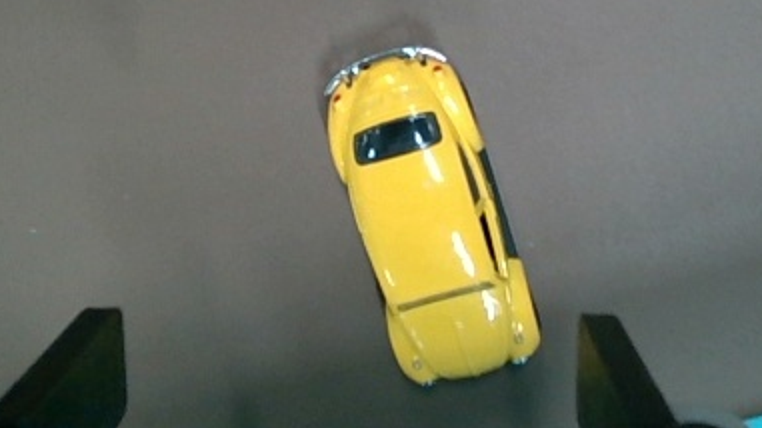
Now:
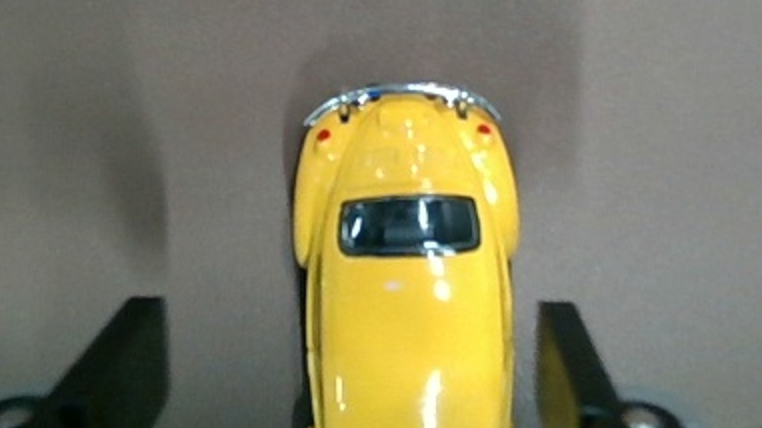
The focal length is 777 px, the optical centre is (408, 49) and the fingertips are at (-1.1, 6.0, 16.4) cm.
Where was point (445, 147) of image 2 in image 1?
[412, 85]
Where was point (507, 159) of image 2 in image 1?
[457, 83]
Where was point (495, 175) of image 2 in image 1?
[451, 94]
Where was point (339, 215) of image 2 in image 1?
[353, 144]
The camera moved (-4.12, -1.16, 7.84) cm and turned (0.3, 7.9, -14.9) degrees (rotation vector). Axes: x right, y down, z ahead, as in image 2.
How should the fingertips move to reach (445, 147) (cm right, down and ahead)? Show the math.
Same point in image 1: (412, 85)
Lens distortion: small
Corrected for the turn = (412, 85) rotated by (-0.3, -7.9, 14.9) degrees = (295, 75)
Disparity in x = 295 - 445 = -150 px
Pixels from centre = 295 - 408 = -113 px
Depth = (focal length * move right - pixels from centre * move ahead) / disparity = (777 * (-4.12) - (-113) * 7.84) / (-150) = (-3201.24 - (-885.92)) / (-150) = -2315.32 / (-150) = 15.4 cm
Right of the camera = (x - centre x) * depth / focal length = (445 - 408) * 15.4 / 777 = 0.7 cm
Down from the camera = (y - centre y) * depth / focal length = (147 - 49) * 15.4 / 777 = 1.9 cm
From the fingertips = (right, down, depth) - fingertips = (0.7, 1.9, 15.4) - (-1.1, 6.0, 16.4) = (1.8, -4.1, -1.0) cm
Between the fingers? no
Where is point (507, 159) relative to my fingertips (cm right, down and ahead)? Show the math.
Same point in image 1: (457, 83)
Lens distortion: small
Corrected for the turn = (457, 83) rotated by (-0.3, -7.9, 14.9) degrees = (340, 85)
Disparity in x = 340 - 507 = -167 px
Pixels from centre = 340 - 408 = -68 px
Depth = (focal length * move right - pixels from centre * move ahead) / disparity = (777 * (-4.12) - (-68) * 7.84) / (-167) = (-3201.24 - (-533.12)) / (-167) = -2668.12 / (-167) = 16.0 cm
Right of the camera = (x - centre x) * depth / focal length = (507 - 408) * 16.0 / 777 = 2.0 cm
Down from the camera = (y - centre y) * depth / focal length = (159 - 49) * 16.0 / 777 = 2.3 cm
From the fingertips = (right, down, depth) - fingertips = (2.0, 2.3, 16.0) - (-1.1, 6.0, 16.4) = (3.1, -3.7, -0.4) cm
Between the fingers? no
